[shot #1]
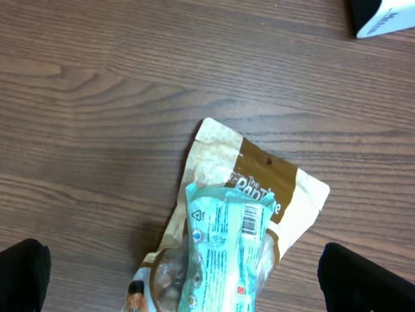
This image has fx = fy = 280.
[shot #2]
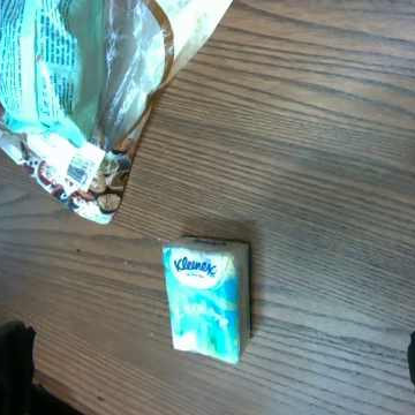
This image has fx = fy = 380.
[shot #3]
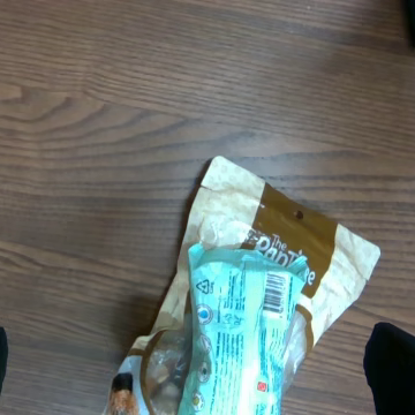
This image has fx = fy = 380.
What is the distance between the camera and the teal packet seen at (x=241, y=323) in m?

0.239 meters

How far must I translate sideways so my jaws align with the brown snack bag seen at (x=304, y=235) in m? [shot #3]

Right 0.091 meters

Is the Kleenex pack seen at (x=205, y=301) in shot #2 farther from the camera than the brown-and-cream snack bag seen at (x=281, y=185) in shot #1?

No

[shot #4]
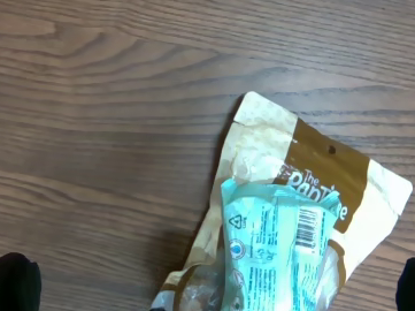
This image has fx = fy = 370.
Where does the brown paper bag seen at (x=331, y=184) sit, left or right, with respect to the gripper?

Right

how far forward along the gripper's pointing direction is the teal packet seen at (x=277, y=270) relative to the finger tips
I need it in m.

0.107 meters

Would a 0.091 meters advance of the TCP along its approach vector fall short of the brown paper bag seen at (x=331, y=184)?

Yes

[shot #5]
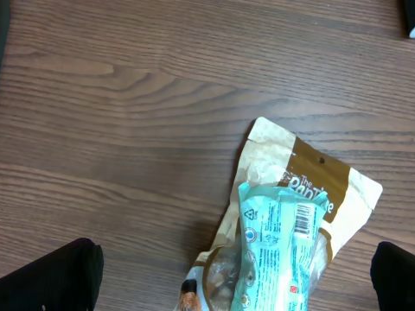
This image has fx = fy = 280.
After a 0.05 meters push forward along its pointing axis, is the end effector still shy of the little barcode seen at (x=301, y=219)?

Yes

